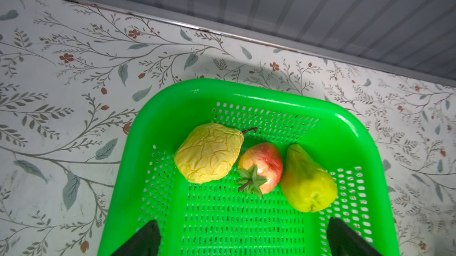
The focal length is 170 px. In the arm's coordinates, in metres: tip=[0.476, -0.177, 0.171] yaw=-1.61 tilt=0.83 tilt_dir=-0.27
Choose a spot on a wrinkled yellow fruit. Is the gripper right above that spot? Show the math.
Wrinkled yellow fruit: at (209, 154)
Where the gripper would land: (214, 209)
Offset right in the image ≈ -0.015 m
Offset up in the image ≈ 0.055 m
Image right, in the arm's axes = (cos(yaw), sin(yaw)) = (cos(-1.61), sin(-1.61)) = (-0.039, -0.999)
Image up, in the arm's axes = (-sin(yaw), cos(yaw)) = (0.999, -0.039)
Move = offset right × image right + offset up × image up = -0.015 × (-0.039, -0.999) + 0.055 × (0.999, -0.039) = (0.056, 0.013) m
Goal = tip + move = (0.476, -0.177) + (0.056, 0.013) = (0.532, -0.164) m
Distance to move = √(0.056² + 0.013²) = 0.057 m
Lined up (within 0.02 m)? 0.057 ≥ 0.02, so no
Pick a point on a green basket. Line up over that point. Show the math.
Green basket: at (238, 88)
Where the gripper would land: (214, 209)
Offset right in the image ≈ 0.008 m
Offset up in the image ≈ 0.116 m
Image right, in the arm's axes = (cos(yaw), sin(yaw)) = (cos(-1.61), sin(-1.61)) = (-0.039, -0.999)
Image up, in the arm's axes = (-sin(yaw), cos(yaw)) = (0.999, -0.039)
Move = offset right × image right + offset up × image up = 0.008 × (-0.039, -0.999) + 0.116 × (0.999, -0.039) = (0.116, -0.013) m
Goal = tip + move = (0.476, -0.177) + (0.116, -0.013) = (0.592, -0.190) m
Distance to move = √(0.116² + (-0.013)²) = 0.117 m
Lined up before the move (within 0.02 m)? 0.117 ≥ 0.02, so no
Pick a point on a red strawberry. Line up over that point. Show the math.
Red strawberry: at (261, 165)
Where the gripper would land: (214, 209)
Offset right in the image ≈ 0.048 m
Offset up in the image ≈ 0.048 m
Image right, in the arm's axes = (cos(yaw), sin(yaw)) = (cos(-1.61), sin(-1.61)) = (-0.039, -0.999)
Image up, in the arm's axes = (-sin(yaw), cos(yaw)) = (0.999, -0.039)
Move = offset right × image right + offset up × image up = 0.048 × (-0.039, -0.999) + 0.048 × (0.999, -0.039) = (0.046, -0.050) m
Goal = tip + move = (0.476, -0.177) + (0.046, -0.050) = (0.522, -0.227) m
Distance to move = √(0.046² + (-0.050)²) = 0.068 m
Lined up before the move (within 0.02 m)? 0.068 ≥ 0.02, so no
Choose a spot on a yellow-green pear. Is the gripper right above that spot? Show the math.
Yellow-green pear: at (307, 179)
Where the gripper would land: (214, 209)
Offset right in the image ≈ 0.102 m
Offset up in the image ≈ 0.033 m
Image right, in the arm's axes = (cos(yaw), sin(yaw)) = (cos(-1.61), sin(-1.61)) = (-0.039, -0.999)
Image up, in the arm's axes = (-sin(yaw), cos(yaw)) = (0.999, -0.039)
Move = offset right × image right + offset up × image up = 0.102 × (-0.039, -0.999) + 0.033 × (0.999, -0.039) = (0.029, -0.103) m
Goal = tip + move = (0.476, -0.177) + (0.029, -0.103) = (0.505, -0.280) m
Distance to move = √(0.029² + (-0.103)²) = 0.107 m
Lined up (within 0.02 m)? 0.107 ≥ 0.02, so no
